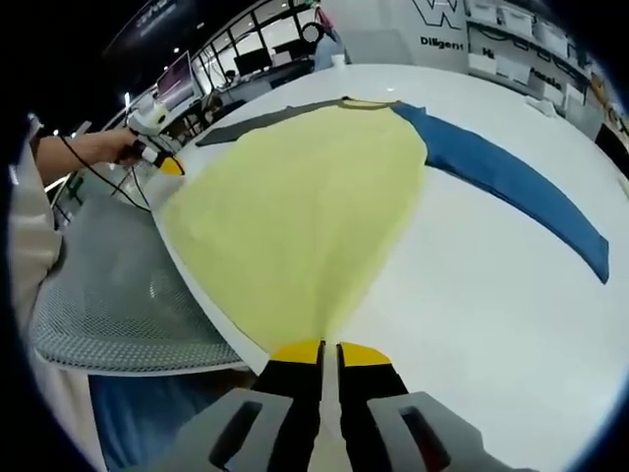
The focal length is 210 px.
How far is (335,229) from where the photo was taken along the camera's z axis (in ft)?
0.570

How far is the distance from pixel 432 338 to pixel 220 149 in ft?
1.582

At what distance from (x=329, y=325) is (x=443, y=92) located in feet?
1.890

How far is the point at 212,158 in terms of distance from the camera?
0.360 meters

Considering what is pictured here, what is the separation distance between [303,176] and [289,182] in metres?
0.017

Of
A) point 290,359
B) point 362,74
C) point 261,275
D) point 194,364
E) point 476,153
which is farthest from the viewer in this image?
point 362,74

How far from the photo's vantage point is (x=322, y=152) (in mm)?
246

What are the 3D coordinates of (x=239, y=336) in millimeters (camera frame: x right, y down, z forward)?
(-67, 70, 141)

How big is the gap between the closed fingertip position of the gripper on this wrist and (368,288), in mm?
35

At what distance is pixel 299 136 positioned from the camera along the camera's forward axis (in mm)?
295

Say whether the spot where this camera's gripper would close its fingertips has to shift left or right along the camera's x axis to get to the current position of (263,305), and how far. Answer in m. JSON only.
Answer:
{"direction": "left", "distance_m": 0.059}

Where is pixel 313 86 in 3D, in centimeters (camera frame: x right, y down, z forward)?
(-4.3, -55.5, 56.0)

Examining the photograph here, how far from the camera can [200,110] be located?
679 mm

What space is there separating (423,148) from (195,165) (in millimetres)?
447

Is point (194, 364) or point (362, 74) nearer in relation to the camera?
point (194, 364)

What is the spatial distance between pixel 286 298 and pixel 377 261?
7.3cm

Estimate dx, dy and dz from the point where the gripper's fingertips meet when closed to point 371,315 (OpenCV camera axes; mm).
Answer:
(19, -10, 3)

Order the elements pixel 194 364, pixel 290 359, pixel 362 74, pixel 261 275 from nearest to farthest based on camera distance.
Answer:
1. pixel 290 359
2. pixel 194 364
3. pixel 261 275
4. pixel 362 74

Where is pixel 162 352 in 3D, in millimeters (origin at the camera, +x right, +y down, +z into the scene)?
(-109, 70, 93)

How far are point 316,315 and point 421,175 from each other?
0.171 metres

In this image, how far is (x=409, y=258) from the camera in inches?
5.79

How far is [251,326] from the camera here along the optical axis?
14.4 cm

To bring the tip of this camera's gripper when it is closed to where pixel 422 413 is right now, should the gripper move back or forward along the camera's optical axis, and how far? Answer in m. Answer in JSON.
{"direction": "back", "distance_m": 0.083}

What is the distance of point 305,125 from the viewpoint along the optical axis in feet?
1.044

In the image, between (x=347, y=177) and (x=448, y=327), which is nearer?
(x=448, y=327)

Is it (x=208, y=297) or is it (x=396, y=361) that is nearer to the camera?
(x=396, y=361)

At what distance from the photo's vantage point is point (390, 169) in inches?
7.85
